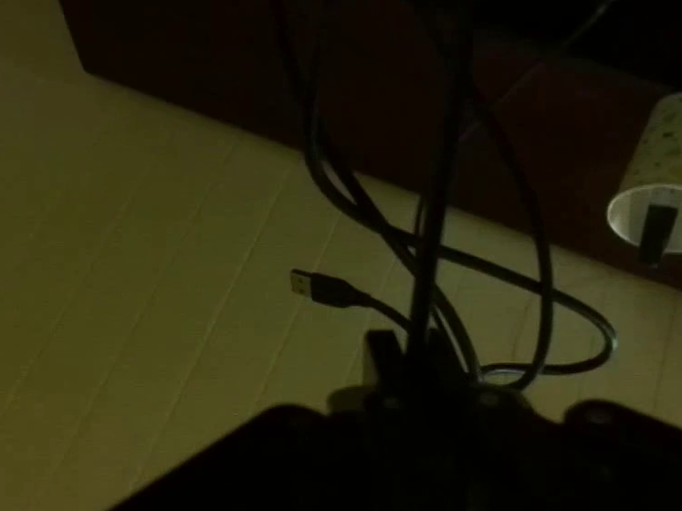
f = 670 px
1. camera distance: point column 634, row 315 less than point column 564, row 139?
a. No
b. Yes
a
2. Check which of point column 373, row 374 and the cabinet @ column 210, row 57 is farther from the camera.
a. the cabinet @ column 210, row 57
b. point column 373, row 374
a
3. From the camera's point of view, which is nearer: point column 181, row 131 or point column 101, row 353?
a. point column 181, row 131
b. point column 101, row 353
b
